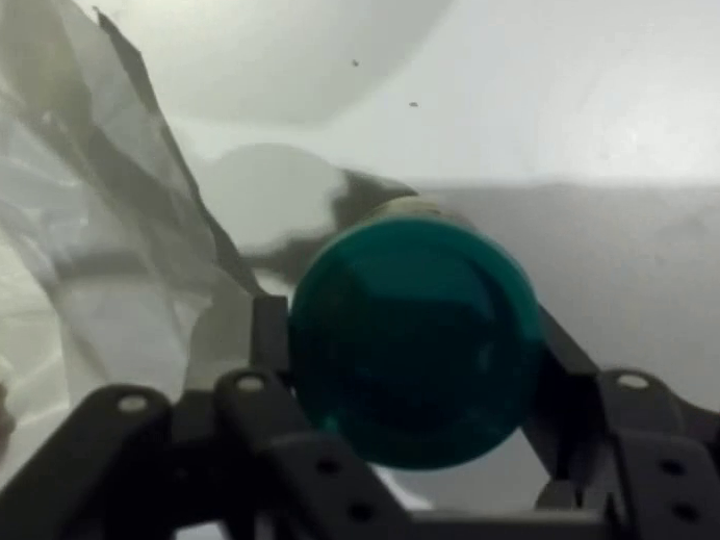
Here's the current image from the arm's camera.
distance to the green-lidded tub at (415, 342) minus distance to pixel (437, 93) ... -0.056 m
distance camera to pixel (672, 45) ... 0.211 m
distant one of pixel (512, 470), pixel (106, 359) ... pixel (512, 470)
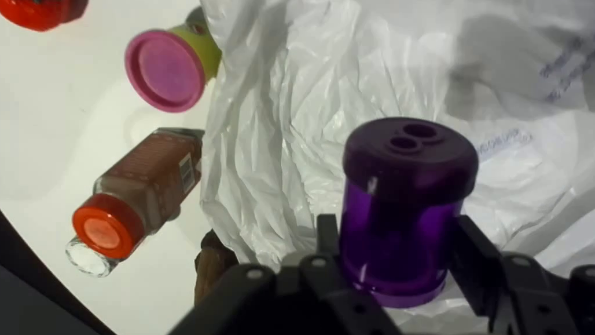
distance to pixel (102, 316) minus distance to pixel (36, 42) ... 0.220 m
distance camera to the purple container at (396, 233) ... 0.135 m
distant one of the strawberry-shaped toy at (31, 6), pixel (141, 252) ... pixel (141, 252)
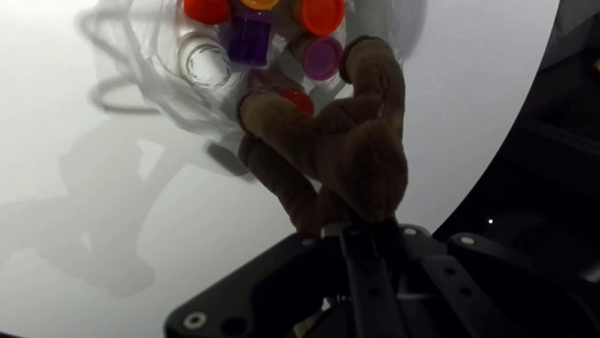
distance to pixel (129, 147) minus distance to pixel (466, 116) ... -0.207 m
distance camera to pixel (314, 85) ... 0.456 m
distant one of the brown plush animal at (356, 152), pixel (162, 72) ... pixel (162, 72)
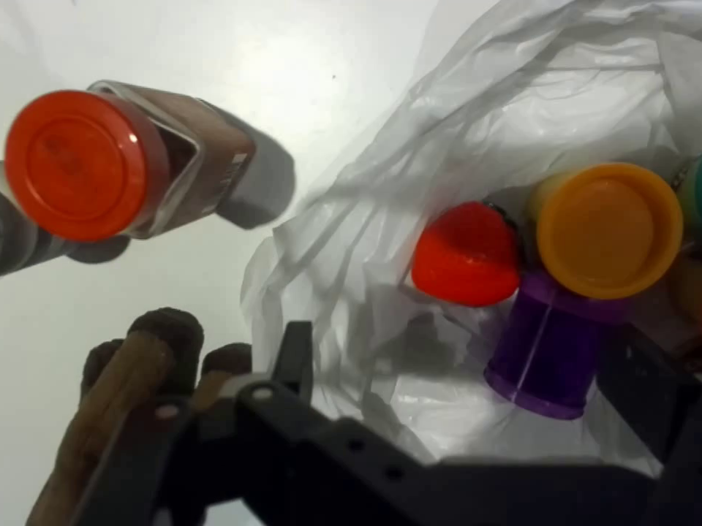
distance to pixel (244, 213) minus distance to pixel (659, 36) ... 0.060 m
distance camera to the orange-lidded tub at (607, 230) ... 0.202 m
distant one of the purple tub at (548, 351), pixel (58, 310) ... pixel (58, 310)
